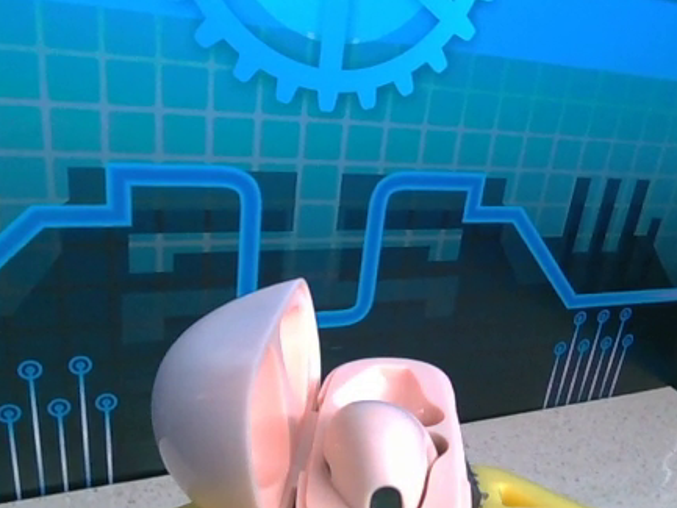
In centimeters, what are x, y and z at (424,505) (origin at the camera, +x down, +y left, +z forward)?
(2.8, -0.9, 6.5)

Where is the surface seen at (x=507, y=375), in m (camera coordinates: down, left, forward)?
(0.143, -0.198, 0.697)

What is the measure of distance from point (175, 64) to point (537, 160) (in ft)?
1.147

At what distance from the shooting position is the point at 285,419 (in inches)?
2.90

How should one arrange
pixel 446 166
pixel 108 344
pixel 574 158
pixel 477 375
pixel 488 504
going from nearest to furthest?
pixel 488 504
pixel 108 344
pixel 446 166
pixel 574 158
pixel 477 375

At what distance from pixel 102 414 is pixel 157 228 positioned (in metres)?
0.176

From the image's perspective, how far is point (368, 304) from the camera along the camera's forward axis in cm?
59.2

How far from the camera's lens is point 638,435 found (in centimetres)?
70.4

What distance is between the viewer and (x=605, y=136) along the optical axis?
24.38 inches

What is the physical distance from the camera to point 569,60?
0.571 m

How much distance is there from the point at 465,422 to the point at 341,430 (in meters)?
0.673

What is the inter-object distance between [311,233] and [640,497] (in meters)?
0.437

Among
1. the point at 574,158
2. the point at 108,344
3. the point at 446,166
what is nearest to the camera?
the point at 108,344

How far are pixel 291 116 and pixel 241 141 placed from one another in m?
0.045

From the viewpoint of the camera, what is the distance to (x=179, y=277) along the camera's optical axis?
517mm

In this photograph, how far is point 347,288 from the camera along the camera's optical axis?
57.8cm

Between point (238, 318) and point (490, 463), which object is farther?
point (490, 463)

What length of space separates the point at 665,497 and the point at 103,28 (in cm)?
67.2

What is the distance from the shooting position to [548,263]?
65.5cm

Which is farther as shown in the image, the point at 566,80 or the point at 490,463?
the point at 490,463

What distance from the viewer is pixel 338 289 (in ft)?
1.886

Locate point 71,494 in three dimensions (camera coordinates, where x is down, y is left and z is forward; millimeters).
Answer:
(213, 236, 541)

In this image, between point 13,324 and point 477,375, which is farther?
point 477,375
